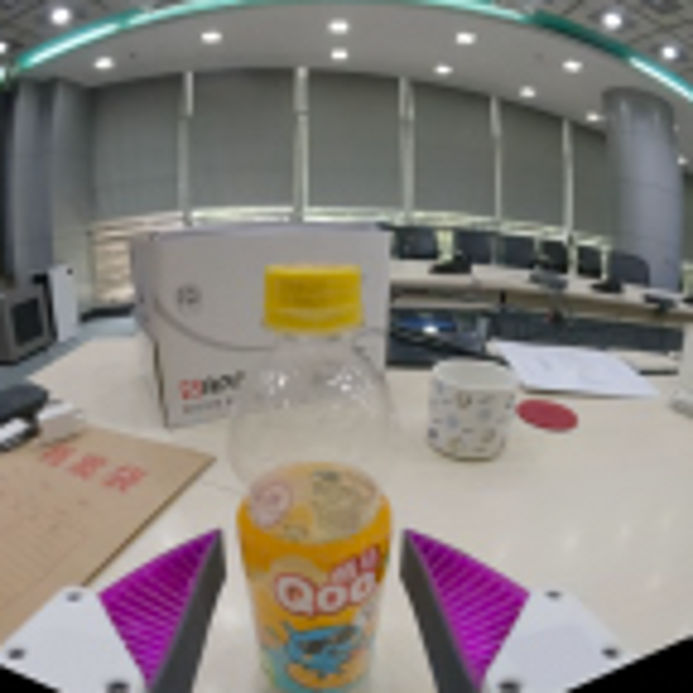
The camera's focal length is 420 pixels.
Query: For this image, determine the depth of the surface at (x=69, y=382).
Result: Estimated at 58.4 cm.
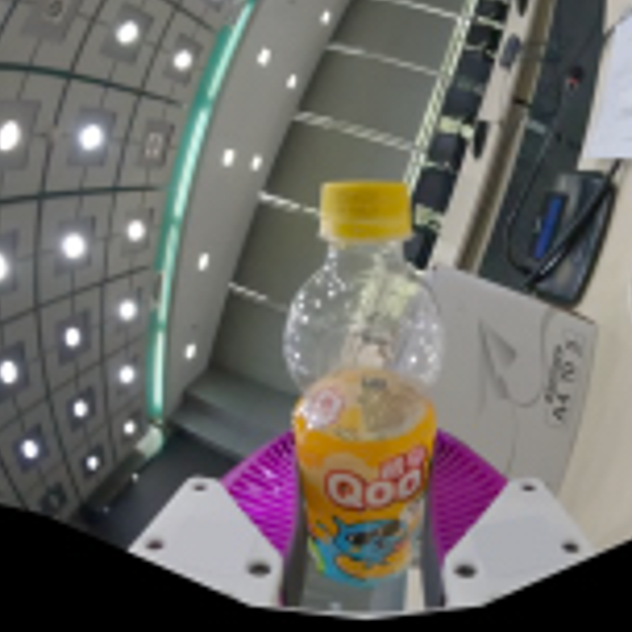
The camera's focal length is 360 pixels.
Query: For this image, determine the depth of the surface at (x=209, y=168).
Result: Estimated at 344.2 cm.
